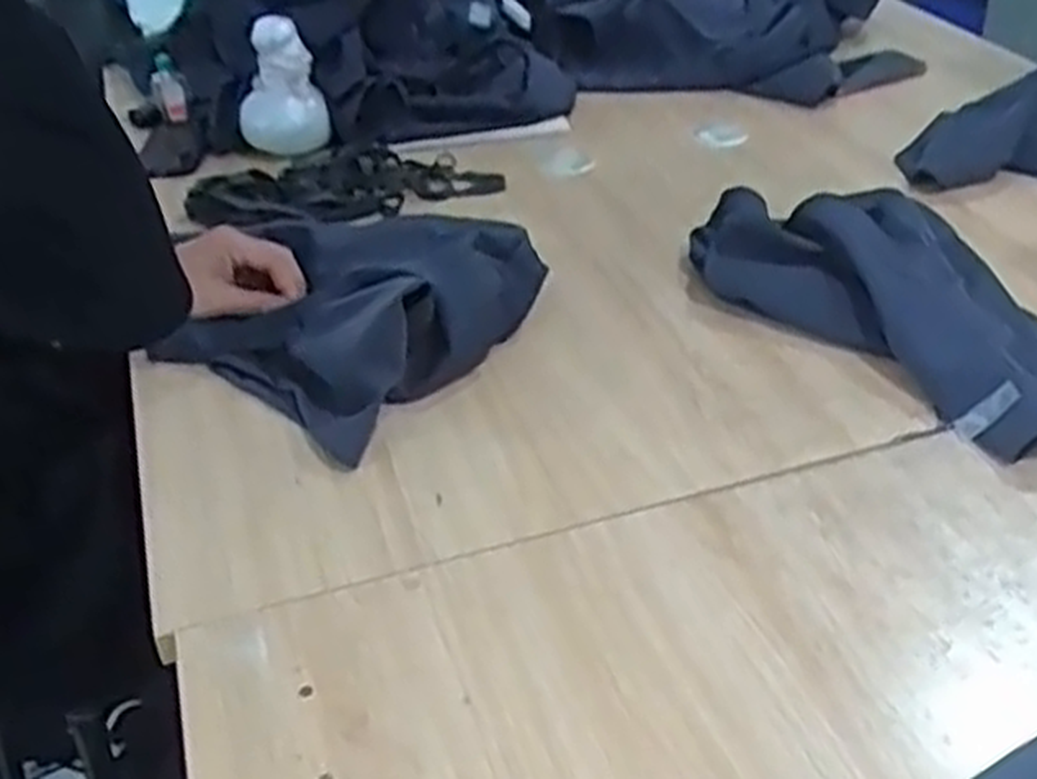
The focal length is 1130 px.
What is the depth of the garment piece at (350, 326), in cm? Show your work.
Endpoints: (519, 227), (319, 450)
Physical size ≈ 26.6 cm
Apparent size = √((519 − 319)² + (450 − 227)²) = 300 px
Distance = focal length × physical size / apparent size = 1130 × 26.6 / 300 = 100.2 cm
